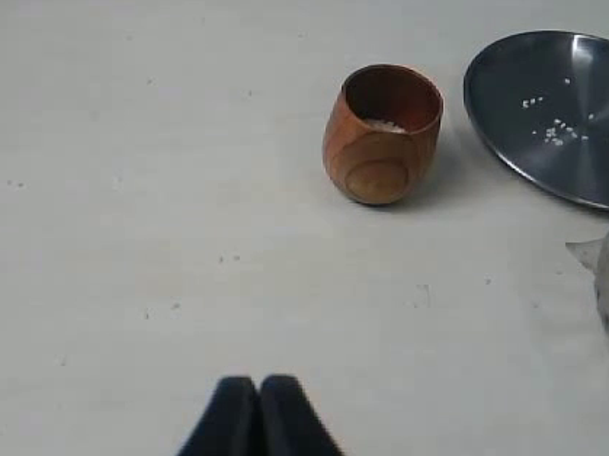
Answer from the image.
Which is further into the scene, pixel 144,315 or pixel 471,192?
Pixel 471,192 is deeper.
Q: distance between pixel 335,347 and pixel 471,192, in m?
0.170 meters
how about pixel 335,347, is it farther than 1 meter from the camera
no
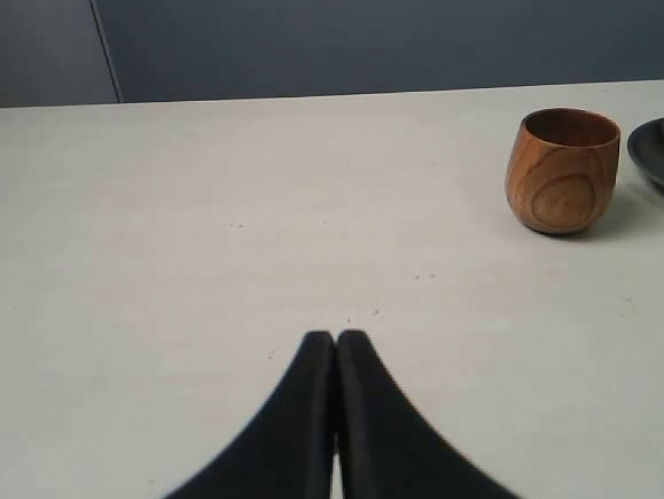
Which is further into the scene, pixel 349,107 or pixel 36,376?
Pixel 349,107 is deeper.
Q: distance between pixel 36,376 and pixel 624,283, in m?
0.376 meters
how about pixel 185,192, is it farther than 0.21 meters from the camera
yes
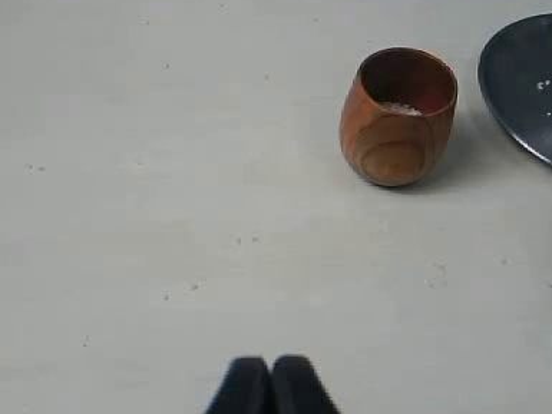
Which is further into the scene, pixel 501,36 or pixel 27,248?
Pixel 501,36 is deeper.
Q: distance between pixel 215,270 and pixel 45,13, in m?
0.290 meters
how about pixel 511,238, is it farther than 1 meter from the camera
no
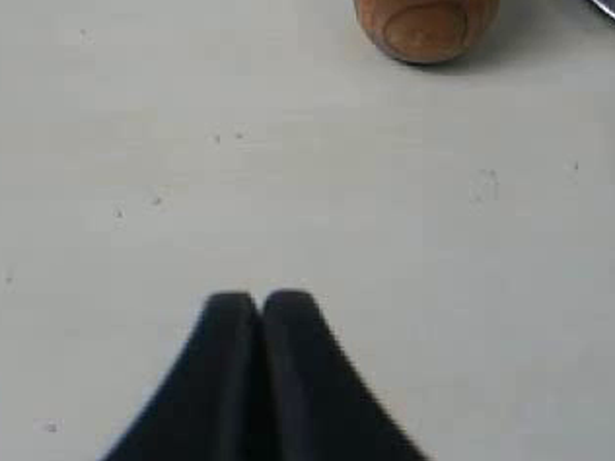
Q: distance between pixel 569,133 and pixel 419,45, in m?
0.088 meters
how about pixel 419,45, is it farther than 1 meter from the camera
no
